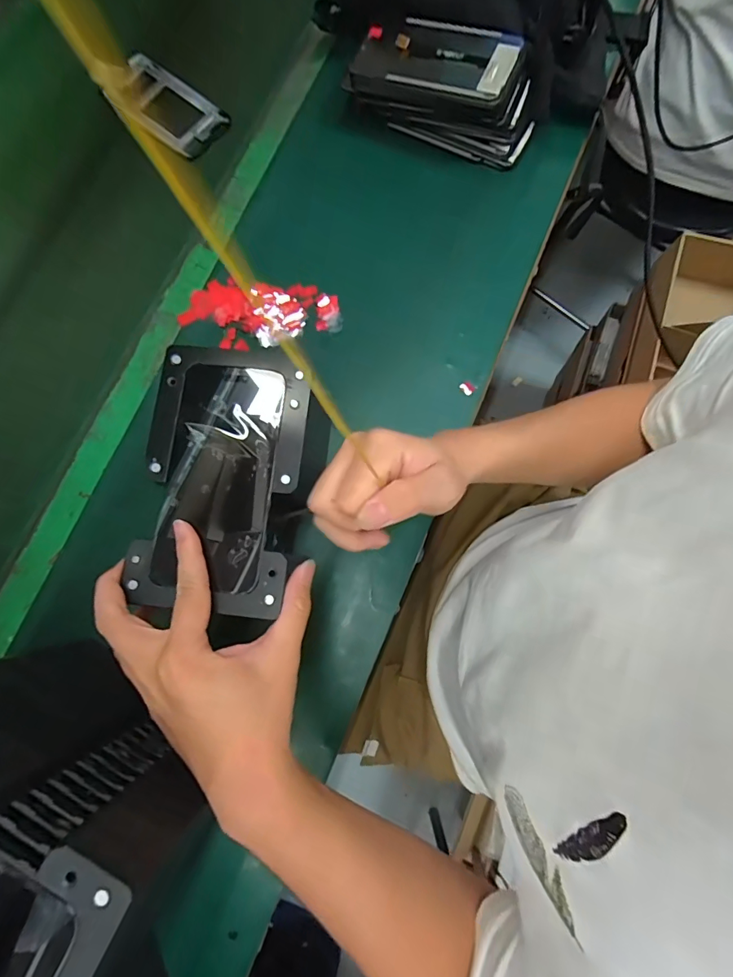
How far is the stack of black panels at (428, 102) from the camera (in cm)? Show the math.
Endpoints: (344, 88), (529, 88)
Actual size ~ 18.6 cm
Apparent size = 529 - 344 = 185 px
Focal length ~ 430 px
Distance from the camera = focal length * actual size / apparent size = 430 * 18.6 / 185 = 43.2 cm
